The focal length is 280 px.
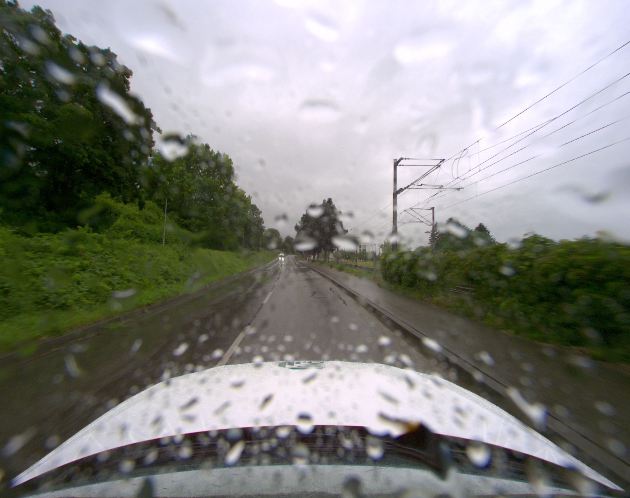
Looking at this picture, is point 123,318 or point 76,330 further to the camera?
point 123,318

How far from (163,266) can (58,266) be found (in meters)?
4.90

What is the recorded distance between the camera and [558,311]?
4409 millimetres

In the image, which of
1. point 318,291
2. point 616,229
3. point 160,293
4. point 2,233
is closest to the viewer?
point 616,229

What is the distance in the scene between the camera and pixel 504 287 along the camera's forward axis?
5540 mm

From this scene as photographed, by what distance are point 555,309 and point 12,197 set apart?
831 inches

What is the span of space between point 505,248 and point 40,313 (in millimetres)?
9779

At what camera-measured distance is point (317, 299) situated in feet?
32.7

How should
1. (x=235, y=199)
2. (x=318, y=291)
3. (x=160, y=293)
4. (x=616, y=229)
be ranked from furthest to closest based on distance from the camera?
1. (x=235, y=199)
2. (x=318, y=291)
3. (x=160, y=293)
4. (x=616, y=229)

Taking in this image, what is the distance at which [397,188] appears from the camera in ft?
53.4

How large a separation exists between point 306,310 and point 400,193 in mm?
11604

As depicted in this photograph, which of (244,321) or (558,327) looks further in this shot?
(244,321)

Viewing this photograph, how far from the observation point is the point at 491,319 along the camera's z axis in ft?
18.9

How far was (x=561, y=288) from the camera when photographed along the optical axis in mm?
4596

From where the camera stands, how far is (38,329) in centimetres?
460

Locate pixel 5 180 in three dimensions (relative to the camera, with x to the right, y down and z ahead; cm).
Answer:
(-1433, -311, 1209)

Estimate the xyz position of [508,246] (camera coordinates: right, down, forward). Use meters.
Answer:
(3.98, -0.05, 6.10)

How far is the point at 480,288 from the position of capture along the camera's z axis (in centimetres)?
654

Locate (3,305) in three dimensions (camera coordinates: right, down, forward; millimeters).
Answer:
(-6048, 1074, 5025)

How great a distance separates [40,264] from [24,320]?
246 centimetres

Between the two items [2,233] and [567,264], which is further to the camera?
[2,233]

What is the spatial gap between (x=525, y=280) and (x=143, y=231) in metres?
25.2

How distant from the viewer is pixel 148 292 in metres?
8.30
